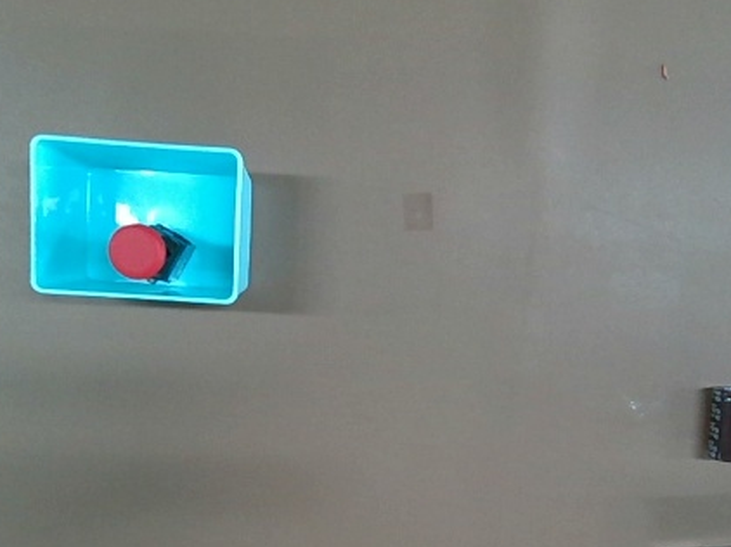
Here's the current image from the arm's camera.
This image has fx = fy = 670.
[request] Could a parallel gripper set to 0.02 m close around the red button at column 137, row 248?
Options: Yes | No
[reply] No
